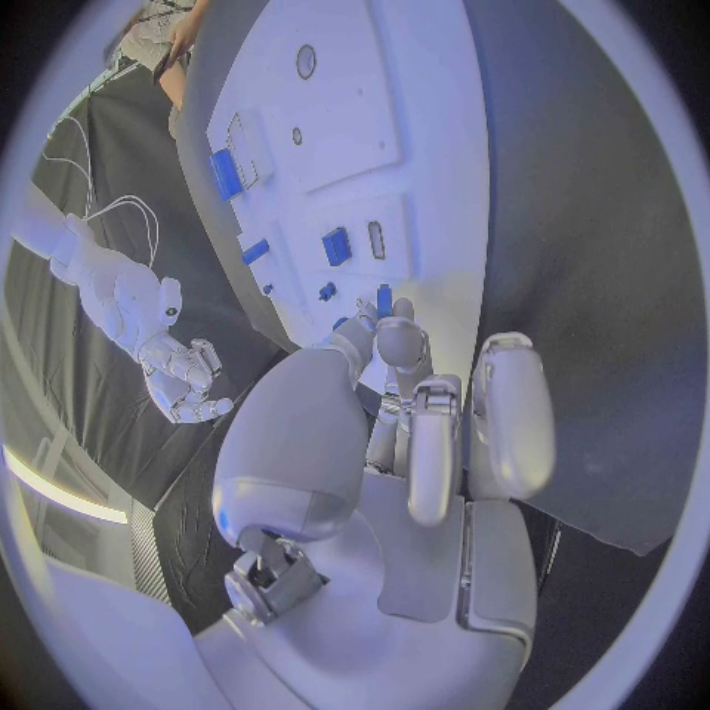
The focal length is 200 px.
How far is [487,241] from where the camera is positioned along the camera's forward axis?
9.4cm

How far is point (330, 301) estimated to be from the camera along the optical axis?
243 millimetres

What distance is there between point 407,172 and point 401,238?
35mm

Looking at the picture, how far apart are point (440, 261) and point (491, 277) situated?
1.39 inches

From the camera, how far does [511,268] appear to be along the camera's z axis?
0.095 meters

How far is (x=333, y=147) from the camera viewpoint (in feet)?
0.361

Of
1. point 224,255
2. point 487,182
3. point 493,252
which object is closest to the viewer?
point 487,182

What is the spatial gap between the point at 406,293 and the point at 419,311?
1.6 cm

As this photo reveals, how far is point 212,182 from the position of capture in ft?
0.947

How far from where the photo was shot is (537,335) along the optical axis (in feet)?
0.336

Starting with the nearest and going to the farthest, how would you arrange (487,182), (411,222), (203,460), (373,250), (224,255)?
1. (487,182)
2. (411,222)
3. (373,250)
4. (224,255)
5. (203,460)

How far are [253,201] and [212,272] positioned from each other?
0.974m

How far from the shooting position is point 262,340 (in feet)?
4.508

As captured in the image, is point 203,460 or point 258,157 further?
point 203,460

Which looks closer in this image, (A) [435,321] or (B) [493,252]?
(B) [493,252]

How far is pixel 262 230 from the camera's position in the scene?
0.758ft

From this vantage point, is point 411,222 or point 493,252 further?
point 411,222

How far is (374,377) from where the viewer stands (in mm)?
291

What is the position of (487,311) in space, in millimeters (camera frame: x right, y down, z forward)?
(92, -27, 123)

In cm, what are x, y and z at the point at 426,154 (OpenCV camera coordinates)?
(3.9, -9.2, 8.6)

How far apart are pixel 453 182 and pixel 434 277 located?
0.180 feet

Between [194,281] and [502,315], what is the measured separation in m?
1.256

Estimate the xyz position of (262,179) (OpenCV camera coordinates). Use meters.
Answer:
(-0.101, -0.152, 0.166)
